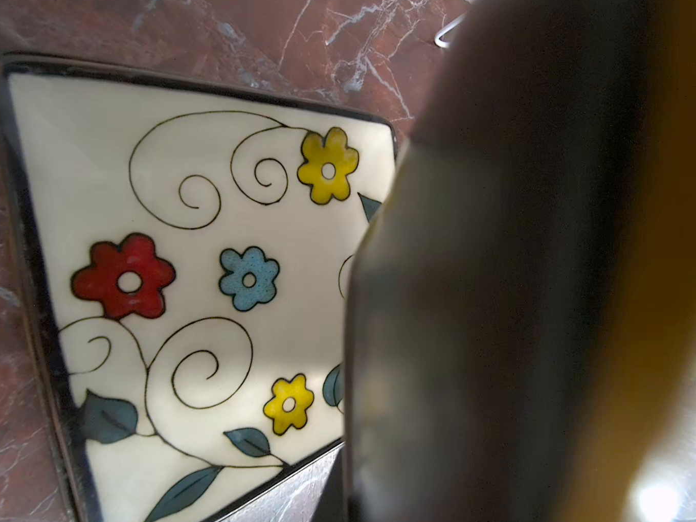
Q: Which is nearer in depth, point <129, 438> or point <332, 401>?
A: point <129, 438>
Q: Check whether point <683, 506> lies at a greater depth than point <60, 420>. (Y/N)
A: Y
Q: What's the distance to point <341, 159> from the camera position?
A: approximately 24.0 cm
